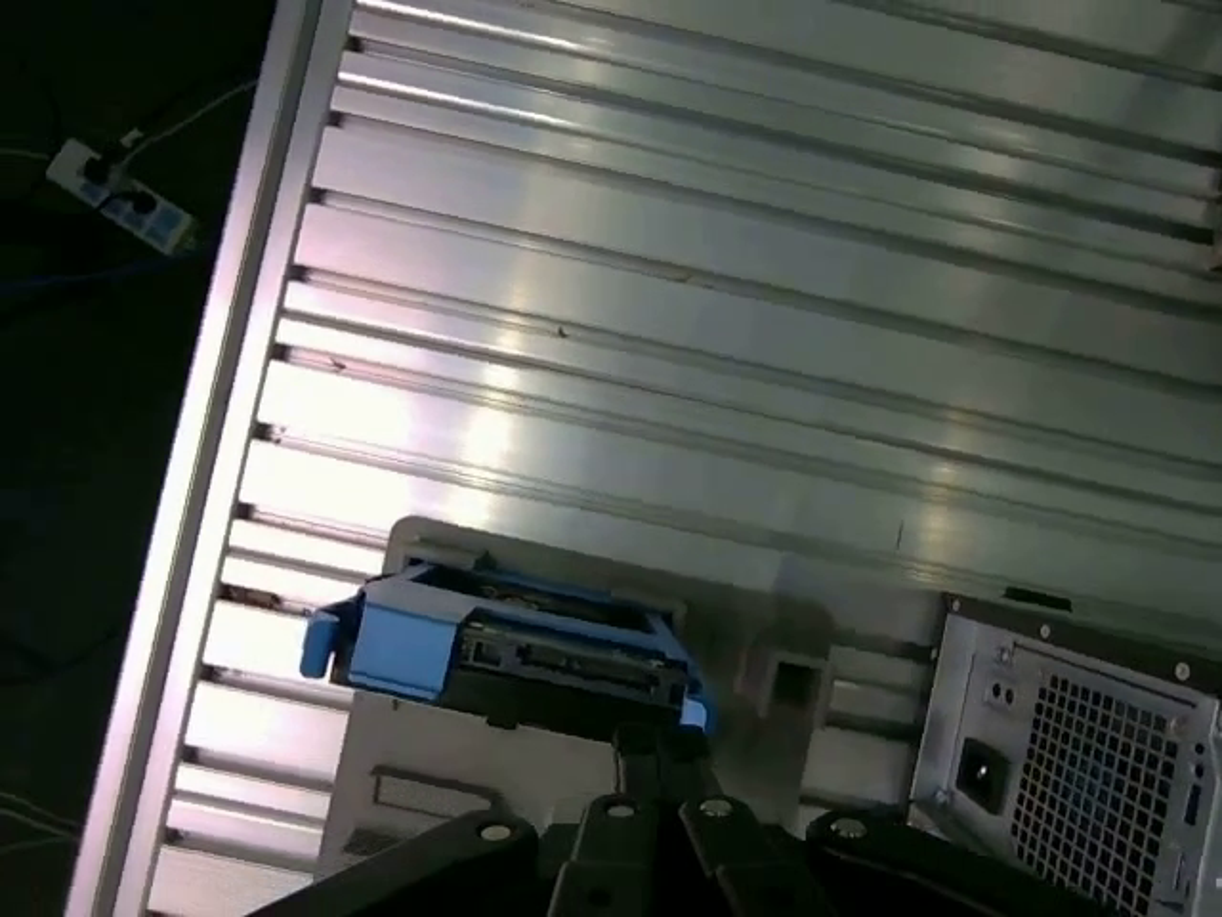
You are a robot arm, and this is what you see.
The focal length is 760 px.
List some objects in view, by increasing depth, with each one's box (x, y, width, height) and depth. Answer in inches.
metal computer case: [913, 598, 309, 319], 10.5 in
gray metal panel: [315, 692, 302, 183], 14.0 in
gray metal panel: [71, 0, 1151, 915], 15.0 in
white power strip: [46, 139, 151, 115], 46.2 in

